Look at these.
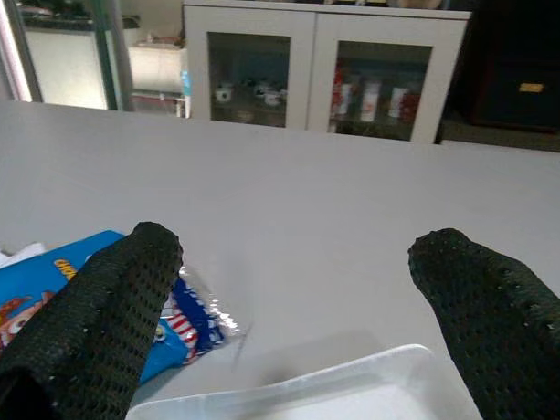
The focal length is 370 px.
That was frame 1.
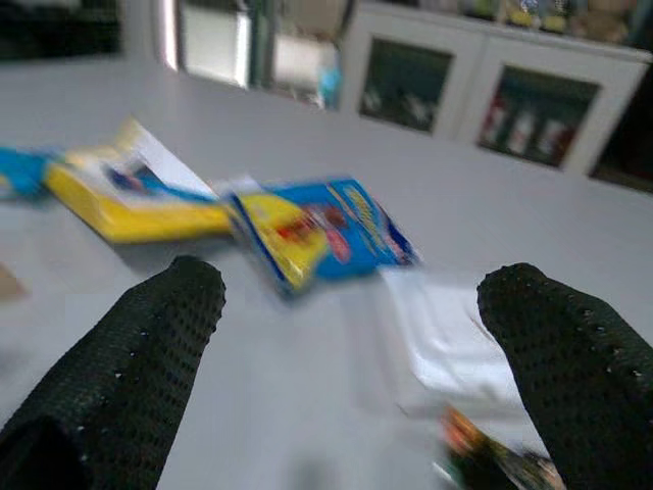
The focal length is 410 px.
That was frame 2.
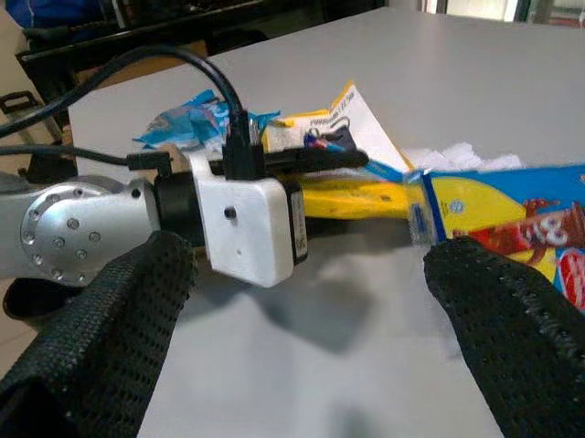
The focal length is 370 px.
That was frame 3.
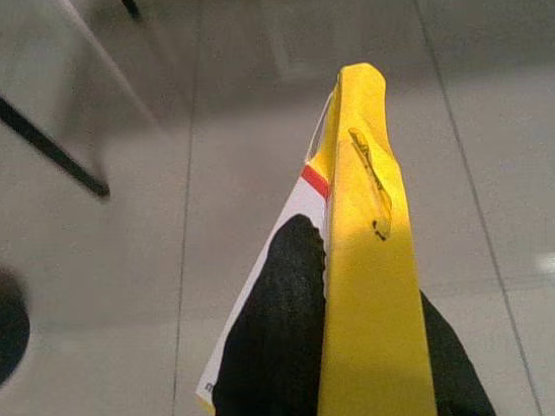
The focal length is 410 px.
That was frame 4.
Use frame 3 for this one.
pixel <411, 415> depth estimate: 162 millimetres
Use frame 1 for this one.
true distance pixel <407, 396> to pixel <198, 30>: 998 millimetres
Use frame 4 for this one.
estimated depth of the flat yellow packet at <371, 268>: 71 millimetres
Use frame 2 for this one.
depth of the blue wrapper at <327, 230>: 321 millimetres
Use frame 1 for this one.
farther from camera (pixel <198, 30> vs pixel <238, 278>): pixel <198, 30>
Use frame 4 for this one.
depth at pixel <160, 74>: 964 millimetres
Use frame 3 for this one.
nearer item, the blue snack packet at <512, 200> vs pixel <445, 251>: pixel <445, 251>
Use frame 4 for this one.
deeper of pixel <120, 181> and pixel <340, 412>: pixel <120, 181>
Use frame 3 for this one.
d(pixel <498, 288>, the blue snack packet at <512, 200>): 135 millimetres
